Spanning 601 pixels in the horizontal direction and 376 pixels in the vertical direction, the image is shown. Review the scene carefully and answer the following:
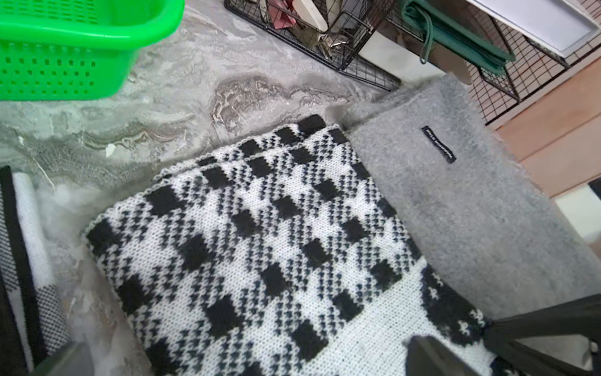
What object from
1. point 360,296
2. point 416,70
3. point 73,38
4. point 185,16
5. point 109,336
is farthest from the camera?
point 416,70

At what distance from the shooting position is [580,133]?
58.1 cm

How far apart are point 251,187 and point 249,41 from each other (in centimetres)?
23.3

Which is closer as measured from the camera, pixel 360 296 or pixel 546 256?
pixel 360 296

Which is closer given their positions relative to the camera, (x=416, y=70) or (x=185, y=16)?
(x=185, y=16)

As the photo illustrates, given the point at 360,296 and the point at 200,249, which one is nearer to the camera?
the point at 200,249

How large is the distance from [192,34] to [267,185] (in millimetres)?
217

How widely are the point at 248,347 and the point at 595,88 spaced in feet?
2.038

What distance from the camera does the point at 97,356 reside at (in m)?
0.190

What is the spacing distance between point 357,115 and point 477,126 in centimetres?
15.7

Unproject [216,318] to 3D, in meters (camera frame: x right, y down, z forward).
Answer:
(-0.048, 0.068, 0.191)

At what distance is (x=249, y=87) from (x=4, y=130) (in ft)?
0.740

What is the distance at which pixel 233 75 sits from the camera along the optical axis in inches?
13.96

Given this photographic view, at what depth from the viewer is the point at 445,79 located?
1.470 feet

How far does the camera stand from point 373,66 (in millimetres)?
505

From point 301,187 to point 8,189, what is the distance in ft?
0.650

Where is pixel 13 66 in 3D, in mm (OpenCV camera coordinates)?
(-186, -74, 186)

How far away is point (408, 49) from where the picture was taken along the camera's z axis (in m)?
0.460

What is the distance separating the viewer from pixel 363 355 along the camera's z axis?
224mm

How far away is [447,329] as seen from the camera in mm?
264

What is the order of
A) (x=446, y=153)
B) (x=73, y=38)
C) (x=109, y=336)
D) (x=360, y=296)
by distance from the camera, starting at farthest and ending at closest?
1. (x=446, y=153)
2. (x=360, y=296)
3. (x=109, y=336)
4. (x=73, y=38)

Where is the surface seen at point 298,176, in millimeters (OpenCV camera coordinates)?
(-4, -9, 264)

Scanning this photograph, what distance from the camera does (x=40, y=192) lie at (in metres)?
0.209
